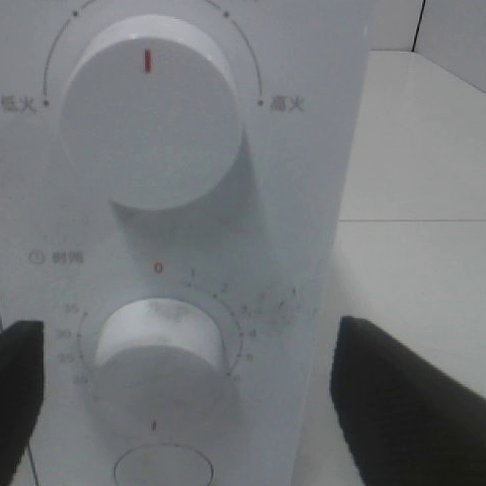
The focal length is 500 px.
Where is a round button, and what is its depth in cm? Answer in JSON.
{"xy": [161, 469], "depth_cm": 17.9}
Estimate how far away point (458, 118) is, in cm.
64.6
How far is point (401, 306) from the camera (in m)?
0.338
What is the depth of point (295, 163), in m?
0.122
